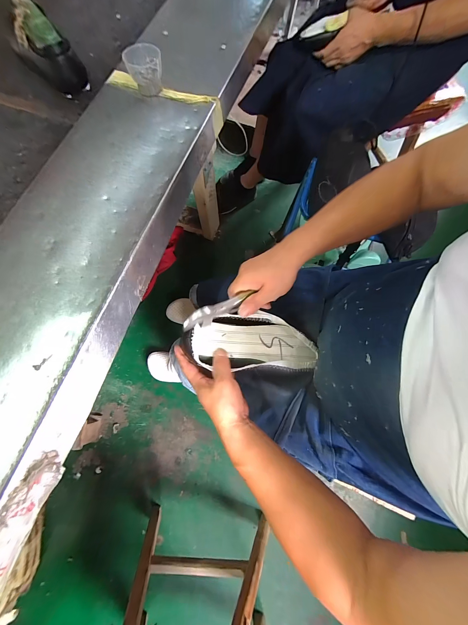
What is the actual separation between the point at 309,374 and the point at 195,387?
0.676 ft

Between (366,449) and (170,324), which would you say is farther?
(170,324)

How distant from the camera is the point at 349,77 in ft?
2.293

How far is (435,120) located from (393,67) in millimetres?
344

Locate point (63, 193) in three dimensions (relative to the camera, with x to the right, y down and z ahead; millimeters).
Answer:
(-280, -195, 394)

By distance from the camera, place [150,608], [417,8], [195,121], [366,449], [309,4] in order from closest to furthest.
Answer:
[366,449] → [195,121] → [417,8] → [150,608] → [309,4]

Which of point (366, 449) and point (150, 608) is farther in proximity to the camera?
point (150, 608)

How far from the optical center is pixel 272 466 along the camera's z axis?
309 mm

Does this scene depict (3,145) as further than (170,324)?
No

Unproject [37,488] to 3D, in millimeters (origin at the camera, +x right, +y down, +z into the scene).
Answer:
(-249, 222, 303)

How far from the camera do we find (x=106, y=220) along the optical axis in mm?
385

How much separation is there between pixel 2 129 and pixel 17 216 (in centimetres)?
26.4

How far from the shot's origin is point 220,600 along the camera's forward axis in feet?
2.620

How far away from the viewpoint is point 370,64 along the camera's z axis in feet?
2.219

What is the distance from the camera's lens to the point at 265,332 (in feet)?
1.392

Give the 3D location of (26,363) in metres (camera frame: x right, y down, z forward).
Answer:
(-0.279, 0.069, 0.324)

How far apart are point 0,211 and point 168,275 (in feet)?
2.241

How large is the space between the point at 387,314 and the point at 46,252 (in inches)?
19.35

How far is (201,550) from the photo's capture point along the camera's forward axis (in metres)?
0.796

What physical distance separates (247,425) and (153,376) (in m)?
0.708

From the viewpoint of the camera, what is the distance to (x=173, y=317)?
1.020 m

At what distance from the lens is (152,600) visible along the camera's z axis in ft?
2.546

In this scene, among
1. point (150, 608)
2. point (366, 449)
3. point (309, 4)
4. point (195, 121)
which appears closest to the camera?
point (366, 449)
